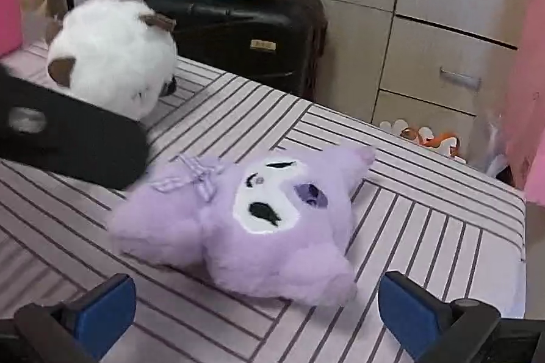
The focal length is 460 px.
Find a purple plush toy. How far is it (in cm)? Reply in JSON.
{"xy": [268, 222], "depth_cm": 16.8}
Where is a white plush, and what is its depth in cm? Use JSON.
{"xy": [122, 60], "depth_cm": 23.3}
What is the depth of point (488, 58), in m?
0.88
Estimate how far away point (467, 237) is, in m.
0.22
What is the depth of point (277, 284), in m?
0.16
